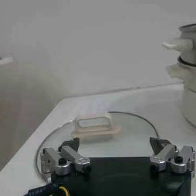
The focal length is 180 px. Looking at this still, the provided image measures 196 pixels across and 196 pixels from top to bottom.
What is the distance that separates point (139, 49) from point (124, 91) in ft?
0.56

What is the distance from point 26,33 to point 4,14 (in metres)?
0.10

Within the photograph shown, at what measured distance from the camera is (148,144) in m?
0.36

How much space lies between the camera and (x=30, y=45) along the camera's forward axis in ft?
2.29

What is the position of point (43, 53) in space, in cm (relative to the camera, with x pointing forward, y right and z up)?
(70.2, -21.3, 17.5)

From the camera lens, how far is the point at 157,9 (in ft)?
1.95

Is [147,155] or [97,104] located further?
[97,104]

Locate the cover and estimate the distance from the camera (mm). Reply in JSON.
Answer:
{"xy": [99, 134], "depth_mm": 433}

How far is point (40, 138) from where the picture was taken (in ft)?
1.56

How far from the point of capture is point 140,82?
2.278 ft

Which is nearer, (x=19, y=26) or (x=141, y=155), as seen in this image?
(x=141, y=155)

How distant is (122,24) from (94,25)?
0.324 ft

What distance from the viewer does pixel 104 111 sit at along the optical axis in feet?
1.85

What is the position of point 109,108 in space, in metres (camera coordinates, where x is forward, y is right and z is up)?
(0.581, 0.039, -0.035)

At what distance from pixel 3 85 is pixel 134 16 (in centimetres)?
60.8

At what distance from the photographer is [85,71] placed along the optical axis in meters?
0.71

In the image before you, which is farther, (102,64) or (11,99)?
(11,99)

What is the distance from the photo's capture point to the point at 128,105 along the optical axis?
1.877ft
